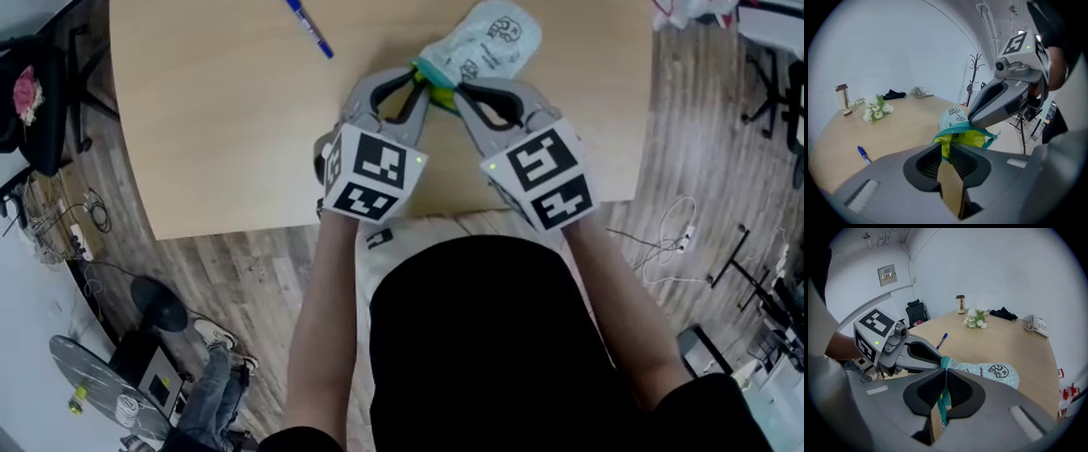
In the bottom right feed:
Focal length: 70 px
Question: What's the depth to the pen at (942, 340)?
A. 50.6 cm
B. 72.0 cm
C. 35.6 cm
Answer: C

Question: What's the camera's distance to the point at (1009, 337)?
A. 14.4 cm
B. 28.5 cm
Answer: B

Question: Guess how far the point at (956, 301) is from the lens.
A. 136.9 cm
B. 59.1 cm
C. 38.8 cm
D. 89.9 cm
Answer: B

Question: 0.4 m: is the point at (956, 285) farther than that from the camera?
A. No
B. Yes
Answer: B

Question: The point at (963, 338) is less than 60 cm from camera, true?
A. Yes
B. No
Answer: A

